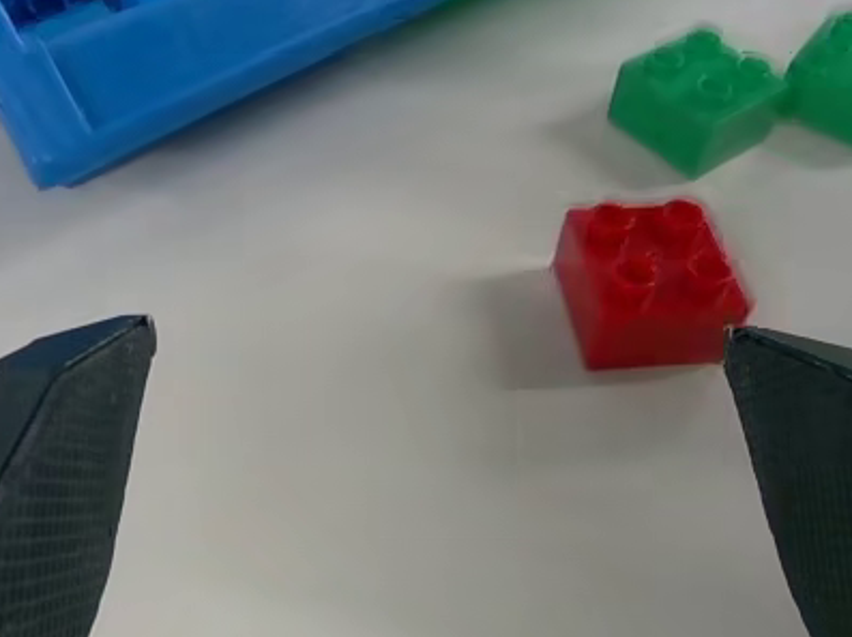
Q1. Verify: width of the red block @ x=651, y=279 > 0.084 metres?
A1. No.

Q2. Camera distance of the red block @ x=651, y=279? [metres] Number only.
A2. 0.175

